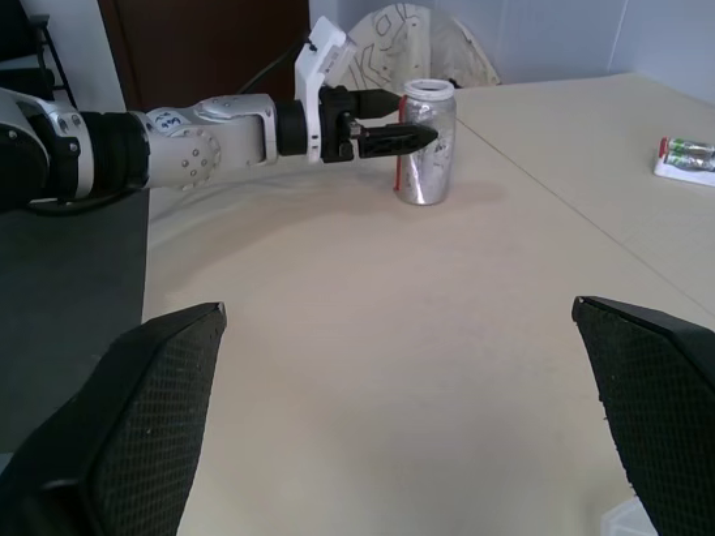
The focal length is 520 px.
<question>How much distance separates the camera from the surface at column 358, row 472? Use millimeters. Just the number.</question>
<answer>271</answer>
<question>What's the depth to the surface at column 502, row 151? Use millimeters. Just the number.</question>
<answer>616</answer>
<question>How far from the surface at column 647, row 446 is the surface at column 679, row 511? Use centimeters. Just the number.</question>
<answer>1.0</answer>
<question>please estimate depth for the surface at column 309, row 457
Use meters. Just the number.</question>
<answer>0.278</answer>
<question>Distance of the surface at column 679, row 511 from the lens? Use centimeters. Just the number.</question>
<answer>6.9</answer>
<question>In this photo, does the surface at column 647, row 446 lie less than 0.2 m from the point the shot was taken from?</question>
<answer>Yes.</answer>
